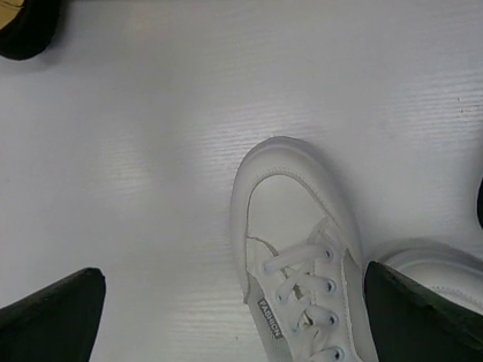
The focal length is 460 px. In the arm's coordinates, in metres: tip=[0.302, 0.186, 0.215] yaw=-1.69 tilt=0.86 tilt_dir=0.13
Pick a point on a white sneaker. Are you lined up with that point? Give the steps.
White sneaker: at (296, 249)
Where the gripper would land if lowered straight down: (304, 238)
Offset right in the picture ~ -0.004 m
Offset up in the picture ~ -0.007 m
Picture right, in the arm's axes = (cos(yaw), sin(yaw)) = (cos(-1.69), sin(-1.69)) = (-0.119, -0.993)
Picture up, in the arm's axes = (-sin(yaw), cos(yaw)) = (0.993, -0.119)
Move = offset right * picture right + offset up * picture up = -0.004 * (-0.119, -0.993) + (-0.007) * (0.993, -0.119) = (-0.006, 0.005) m
Goal = tip + move = (0.302, 0.186) + (-0.006, 0.005) = (0.296, 0.191) m
Distance to move = sqrt((-0.006)**2 + 0.005**2) = 0.008 m
Lined up (within 0.02 m)? 0.008 < 0.02, so yes
